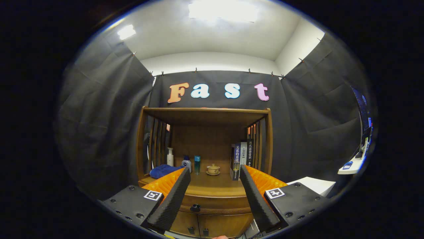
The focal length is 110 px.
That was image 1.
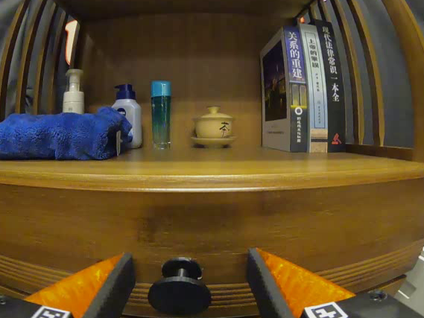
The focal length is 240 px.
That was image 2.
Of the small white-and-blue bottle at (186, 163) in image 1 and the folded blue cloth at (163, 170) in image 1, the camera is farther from the small white-and-blue bottle.
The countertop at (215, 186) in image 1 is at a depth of 447 millimeters.
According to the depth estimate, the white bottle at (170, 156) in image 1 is 628 millimeters from the camera.
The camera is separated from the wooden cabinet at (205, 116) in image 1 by 491 millimeters.
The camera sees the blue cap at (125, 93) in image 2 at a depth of 430 millimeters.
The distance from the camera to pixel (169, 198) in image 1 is 66 millimeters.
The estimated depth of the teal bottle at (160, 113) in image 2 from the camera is 442 millimeters.
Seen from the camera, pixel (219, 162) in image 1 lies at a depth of 704 millimeters.
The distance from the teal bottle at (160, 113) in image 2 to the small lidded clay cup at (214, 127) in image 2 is 104 millimeters.
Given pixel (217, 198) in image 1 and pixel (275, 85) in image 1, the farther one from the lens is pixel (275, 85) in image 1.
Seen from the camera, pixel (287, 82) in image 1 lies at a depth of 1359 millimeters.
